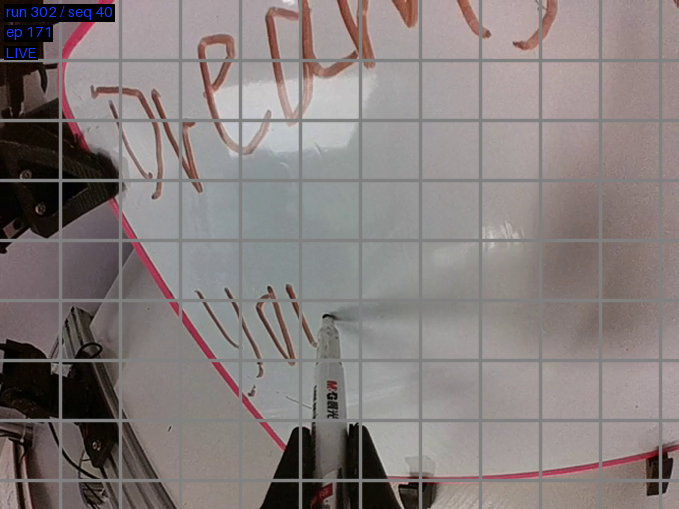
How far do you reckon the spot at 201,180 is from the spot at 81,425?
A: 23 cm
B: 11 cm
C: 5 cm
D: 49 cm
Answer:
D
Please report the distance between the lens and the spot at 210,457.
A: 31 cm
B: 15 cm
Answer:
A
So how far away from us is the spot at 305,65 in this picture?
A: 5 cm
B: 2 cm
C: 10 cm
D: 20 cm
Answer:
C
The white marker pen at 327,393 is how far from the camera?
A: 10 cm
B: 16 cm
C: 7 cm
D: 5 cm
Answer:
A
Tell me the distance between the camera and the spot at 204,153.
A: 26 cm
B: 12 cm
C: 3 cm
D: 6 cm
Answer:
B
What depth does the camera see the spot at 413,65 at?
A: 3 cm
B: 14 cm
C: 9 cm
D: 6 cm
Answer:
C
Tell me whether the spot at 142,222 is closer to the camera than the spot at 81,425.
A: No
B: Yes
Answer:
B
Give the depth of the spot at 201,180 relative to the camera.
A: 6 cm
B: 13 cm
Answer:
B
